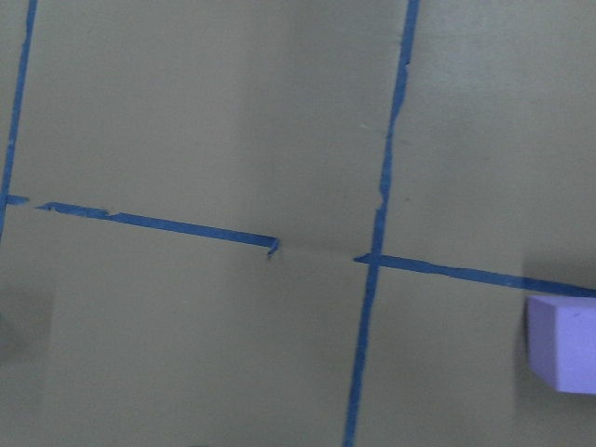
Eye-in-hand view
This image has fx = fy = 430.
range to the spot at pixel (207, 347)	409 mm
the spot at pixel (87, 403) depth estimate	428 mm
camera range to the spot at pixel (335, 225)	392 mm
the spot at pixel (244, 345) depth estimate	403 mm
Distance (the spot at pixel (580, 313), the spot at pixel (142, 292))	372 mm
